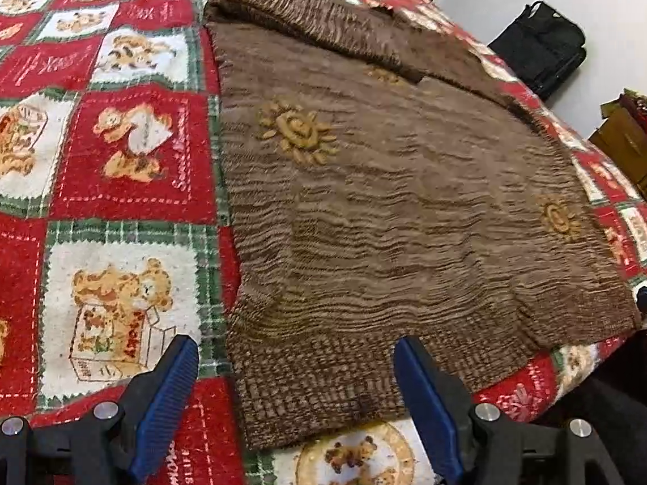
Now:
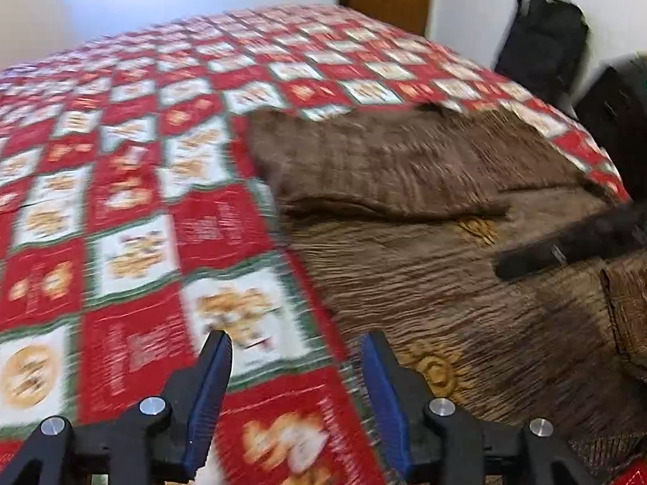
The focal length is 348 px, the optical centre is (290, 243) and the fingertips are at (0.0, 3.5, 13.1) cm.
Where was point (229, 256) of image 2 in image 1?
[154, 25]
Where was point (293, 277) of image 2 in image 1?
[200, 41]
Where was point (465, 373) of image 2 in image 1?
[330, 141]
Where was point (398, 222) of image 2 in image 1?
[311, 44]
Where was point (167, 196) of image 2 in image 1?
out of view
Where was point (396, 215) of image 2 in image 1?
[309, 36]
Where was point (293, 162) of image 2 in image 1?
out of view
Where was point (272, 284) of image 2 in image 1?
[180, 42]
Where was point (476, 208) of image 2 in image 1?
[388, 61]
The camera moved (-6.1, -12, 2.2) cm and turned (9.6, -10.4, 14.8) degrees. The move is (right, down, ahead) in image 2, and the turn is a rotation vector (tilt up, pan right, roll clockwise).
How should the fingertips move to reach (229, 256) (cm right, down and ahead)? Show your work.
Match in image 1: (154, 25)
Lens distortion: too large to triangulate
Depth ≈ 25.8 cm
Right of the camera = (x − centre x) × depth / focal length = (229 − 290) × 25.8 / 348 = -4.5 cm
Down from the camera = (y − centre y) × depth / focal length = (256 − 243) × 25.8 / 348 = 1.0 cm
From the fingertips = (right, down, depth) − fingertips = (-4.5, 1.0, 25.8) − (0.0, 3.5, 13.1) = (-4.5, -2.5, 12.7) cm
Between the fingers? no
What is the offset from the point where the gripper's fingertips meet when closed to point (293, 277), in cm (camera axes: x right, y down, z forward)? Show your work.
Match in image 1: (200, 41)
Lens distortion: too large to triangulate
Depth ≈ 24.3 cm
Right of the camera = (x − centre x) × depth / focal length = (293 − 290) × 24.3 / 348 = 0.2 cm
Down from the camera = (y − centre y) × depth / focal length = (277 − 243) × 24.3 / 348 = 2.4 cm
From the fingertips = (right, down, depth) − fingertips = (0.2, 2.4, 24.3) − (0.0, 3.5, 13.1) = (0.2, -1.1, 11.2) cm
Between the fingers? no
